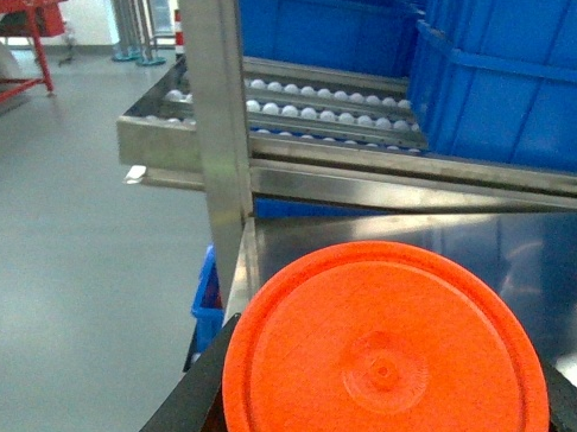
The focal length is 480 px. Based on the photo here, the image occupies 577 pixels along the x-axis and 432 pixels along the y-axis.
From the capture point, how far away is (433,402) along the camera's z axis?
65mm

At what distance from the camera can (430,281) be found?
71 millimetres

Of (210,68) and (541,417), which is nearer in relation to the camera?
(541,417)

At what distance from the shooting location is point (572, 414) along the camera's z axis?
6.4 centimetres

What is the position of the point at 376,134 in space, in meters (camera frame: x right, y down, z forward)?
(0.163, -0.151, 0.877)

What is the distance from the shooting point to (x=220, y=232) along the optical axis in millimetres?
710

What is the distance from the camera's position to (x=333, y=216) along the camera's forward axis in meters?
0.694

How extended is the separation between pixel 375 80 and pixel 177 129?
59.2 centimetres

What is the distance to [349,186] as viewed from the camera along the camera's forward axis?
690 millimetres

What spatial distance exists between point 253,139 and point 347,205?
169 mm

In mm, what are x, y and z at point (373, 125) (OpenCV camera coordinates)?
(163, -175, 914)

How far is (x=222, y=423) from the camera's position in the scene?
0.232 feet

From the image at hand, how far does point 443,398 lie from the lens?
0.065m

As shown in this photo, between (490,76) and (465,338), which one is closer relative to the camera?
(465,338)

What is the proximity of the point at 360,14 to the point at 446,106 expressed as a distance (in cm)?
47.6

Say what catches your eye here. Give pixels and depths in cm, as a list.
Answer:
- capacitor [385,374]: 6.7 cm

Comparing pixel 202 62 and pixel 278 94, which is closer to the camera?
pixel 202 62
